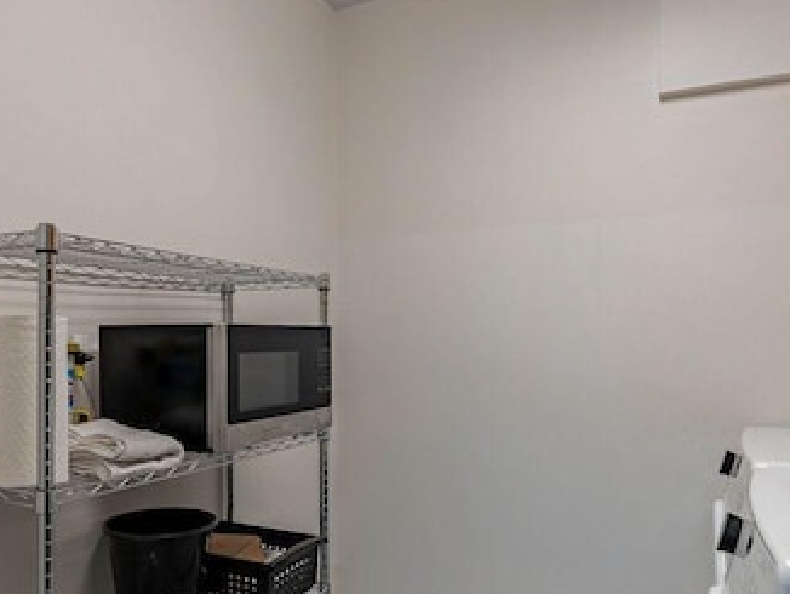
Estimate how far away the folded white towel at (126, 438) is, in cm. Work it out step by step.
Endpoints: (67, 435), (185, 450)
Real size ≈ 23.3 cm
Apparent size = √((185 − 67)² + (450 − 435)²) = 119 px
Focal length ≈ 700 px
Depth = focal length × real size / apparent size = 700 × 23.3 / 119 = 137.1 cm
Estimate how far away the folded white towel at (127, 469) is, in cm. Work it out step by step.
Endpoints: (70, 467), (182, 463)
Real size ≈ 21.0 cm
Apparent size = √((182 − 70)² + (467 − 463)²) = 112 px
Depth = focal length × real size / apparent size = 700 × 21.0 / 112 = 131.2 cm
